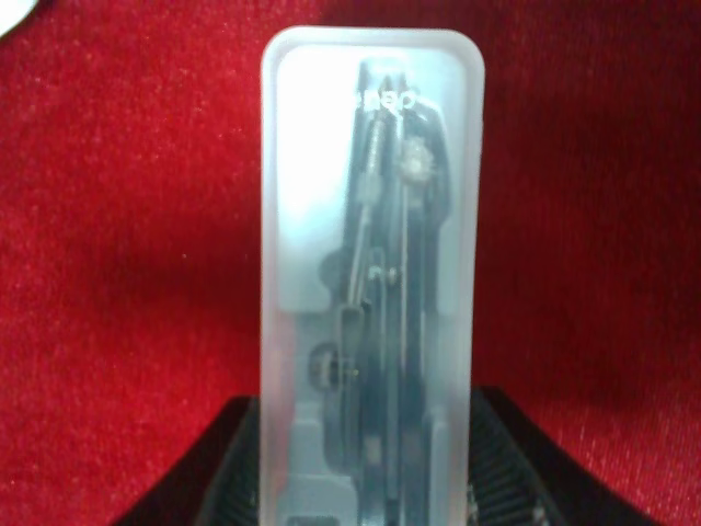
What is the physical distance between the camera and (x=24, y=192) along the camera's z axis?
13.0 centimetres

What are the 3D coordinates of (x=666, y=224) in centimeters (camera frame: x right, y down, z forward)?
(5.7, -0.8, 12.4)

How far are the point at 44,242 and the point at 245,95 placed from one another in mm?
49

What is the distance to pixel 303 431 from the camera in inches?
4.28

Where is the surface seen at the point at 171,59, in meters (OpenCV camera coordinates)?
(-0.035, -0.039, 0.128)

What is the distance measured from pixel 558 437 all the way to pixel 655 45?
0.075 meters

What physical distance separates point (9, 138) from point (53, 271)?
1.06 inches

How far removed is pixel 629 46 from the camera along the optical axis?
4.85 inches

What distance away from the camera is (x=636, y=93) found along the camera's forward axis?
0.123m

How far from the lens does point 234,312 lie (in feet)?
0.424

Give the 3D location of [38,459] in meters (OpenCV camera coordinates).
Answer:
(-0.063, 0.038, 0.133)

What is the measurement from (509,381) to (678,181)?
0.048 metres

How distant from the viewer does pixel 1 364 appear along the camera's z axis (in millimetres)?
132

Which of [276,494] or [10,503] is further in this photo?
[10,503]

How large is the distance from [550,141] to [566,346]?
0.126 ft

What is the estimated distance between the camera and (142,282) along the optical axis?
0.427 ft

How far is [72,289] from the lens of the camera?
13.1cm

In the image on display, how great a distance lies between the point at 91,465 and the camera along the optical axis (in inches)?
5.23
